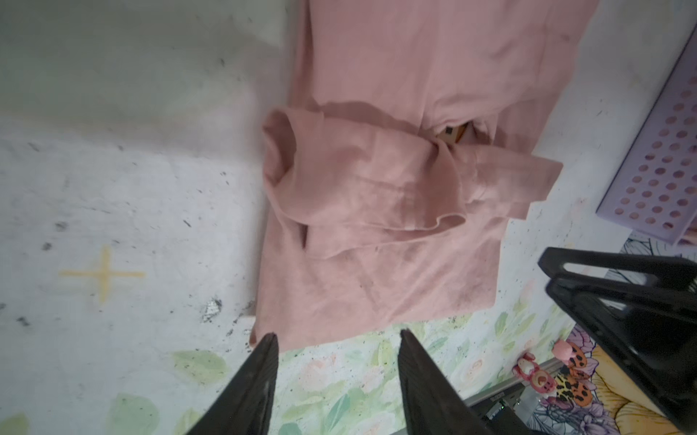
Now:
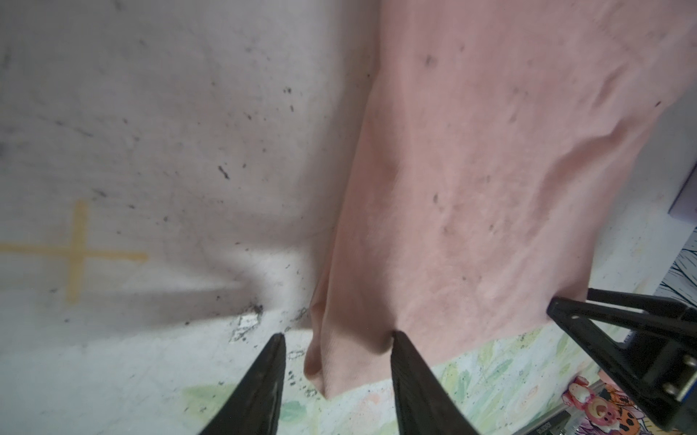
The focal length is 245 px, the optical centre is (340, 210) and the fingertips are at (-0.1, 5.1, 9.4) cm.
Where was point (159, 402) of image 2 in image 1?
[157, 360]
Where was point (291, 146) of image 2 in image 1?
[229, 204]
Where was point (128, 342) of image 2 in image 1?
[136, 323]
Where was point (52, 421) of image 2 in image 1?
[93, 369]
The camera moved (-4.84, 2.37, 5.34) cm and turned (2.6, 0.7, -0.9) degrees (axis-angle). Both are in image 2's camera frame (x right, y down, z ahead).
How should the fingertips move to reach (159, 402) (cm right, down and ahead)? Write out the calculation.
Match in image 1: (157, 360)
Lens distortion: small
With the camera's turn undone = (157, 360) rotated by (-2.6, -0.7, 0.9) degrees = (144, 374)
Shift in y = 374 − 402 = -28 px
Pixels from centre = 374 − 210 = 164 px
Depth = (focal length × move down − pixels from centre × move ahead) ÷ shift = (245 × 2.37 − 164 × 5.34) ÷ (-28) = (580.65 − 875.76) ÷ (-28) = -295.11 ÷ (-28) = 10.5 cm
Right of the camera ≈ -7.7 cm
Down from the camera ≈ 7.7 cm
From the fingertips = (right, down, depth) − fingertips = (-7.7, 7.7, 10.5) − (-0.1, 5.1, 9.4) = (-7.6, 2.6, 1.1) cm
Between the fingers? no
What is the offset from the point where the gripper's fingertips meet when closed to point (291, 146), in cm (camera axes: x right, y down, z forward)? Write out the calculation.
Match in image 1: (229, 204)
Lens distortion: small
With the camera's turn undone = (229, 204) rotated by (-2.6, -0.7, 0.9) degrees = (225, 213)
Shift in y = 213 − 146 = 67 px
Pixels from centre = 213 − 210 = 3 px
Depth = (focal length × move down − pixels from centre × move ahead) ÷ shift = (245 × 2.37 − 3 × 5.34) ÷ 67 = (580.65 − 16.02) ÷ 67 = 564.63 ÷ 67 = 8.4 cm
Right of the camera ≈ -1.7 cm
Down from the camera ≈ -2.0 cm
From the fingertips = (right, down, depth) − fingertips = (-1.7, -2.0, 8.4) − (-0.1, 5.1, 9.4) = (-1.6, -7.1, -1.0) cm
Between the fingers? no
